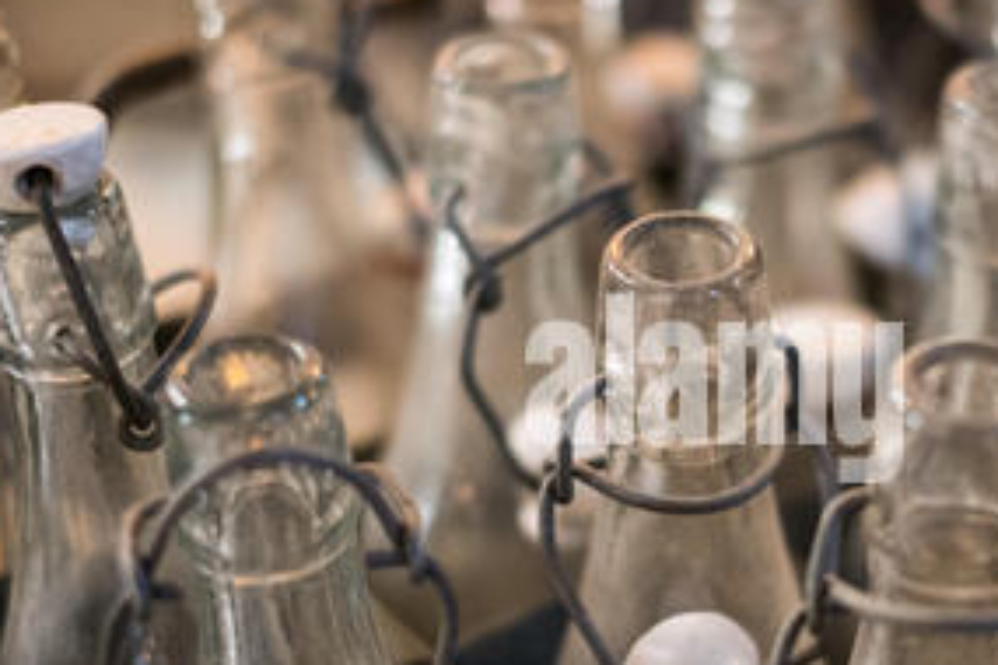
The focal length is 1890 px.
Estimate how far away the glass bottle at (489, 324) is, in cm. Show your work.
Opposite edges: (542, 34), (469, 632)
True size ≈ 21.4 cm
Size in the image = √((542 - 469)² + (632 - 34)²) = 602 px
Distance = focal length × true size / size in the image = 1890 × 21.4 / 602 = 67.2 cm
